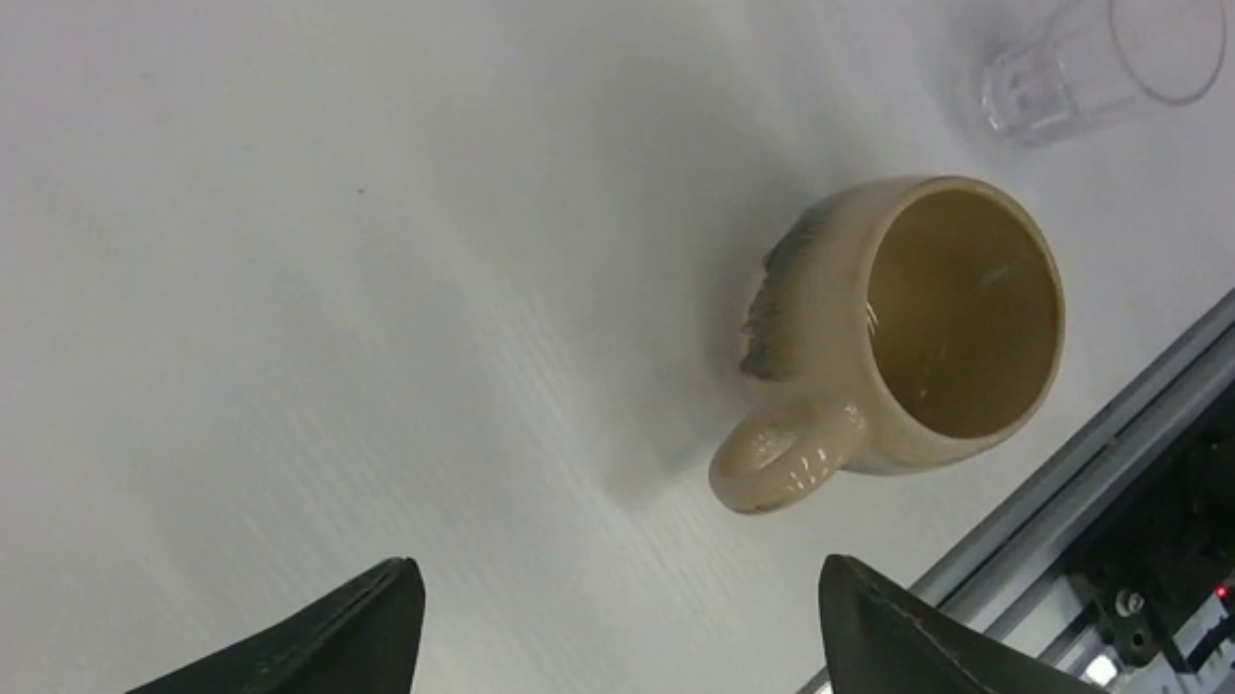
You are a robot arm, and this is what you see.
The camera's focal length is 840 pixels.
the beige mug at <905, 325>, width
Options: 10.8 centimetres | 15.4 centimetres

10.8 centimetres

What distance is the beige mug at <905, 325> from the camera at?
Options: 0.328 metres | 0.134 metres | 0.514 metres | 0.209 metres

0.328 metres

